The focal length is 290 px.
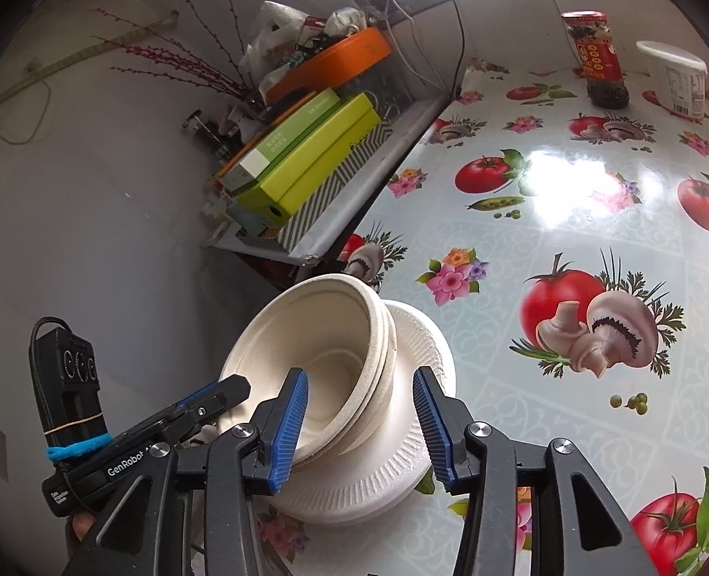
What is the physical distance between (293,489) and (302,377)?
4.05 inches

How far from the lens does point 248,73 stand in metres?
0.59

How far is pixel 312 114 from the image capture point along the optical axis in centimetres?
44.6

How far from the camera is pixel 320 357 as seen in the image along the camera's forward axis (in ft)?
0.70

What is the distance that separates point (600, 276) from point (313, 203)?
39.6 cm

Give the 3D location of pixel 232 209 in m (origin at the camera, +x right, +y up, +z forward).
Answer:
(-0.242, 0.158, 0.525)

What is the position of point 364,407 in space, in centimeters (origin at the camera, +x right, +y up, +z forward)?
(0.5, -5.5, 12.5)

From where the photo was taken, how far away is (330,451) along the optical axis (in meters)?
0.12

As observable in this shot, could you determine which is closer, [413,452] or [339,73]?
[413,452]

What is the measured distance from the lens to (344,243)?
43.1cm

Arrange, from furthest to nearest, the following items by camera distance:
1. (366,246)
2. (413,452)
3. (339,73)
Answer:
(339,73) > (366,246) > (413,452)

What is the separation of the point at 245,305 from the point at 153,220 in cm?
49.2

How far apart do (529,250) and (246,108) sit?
80.3 cm

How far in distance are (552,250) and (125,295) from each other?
112.6 cm

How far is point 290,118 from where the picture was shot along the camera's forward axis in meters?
0.42

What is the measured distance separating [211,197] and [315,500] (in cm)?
98.1

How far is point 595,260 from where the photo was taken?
0.15m

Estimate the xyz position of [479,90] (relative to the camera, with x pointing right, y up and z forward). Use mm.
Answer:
(229, 370, 406)

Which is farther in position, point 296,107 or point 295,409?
point 296,107

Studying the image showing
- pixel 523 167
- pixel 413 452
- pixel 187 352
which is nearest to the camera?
pixel 413 452

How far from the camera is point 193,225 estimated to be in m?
0.90

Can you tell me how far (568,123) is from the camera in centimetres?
23.6

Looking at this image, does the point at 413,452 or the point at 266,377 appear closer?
the point at 413,452
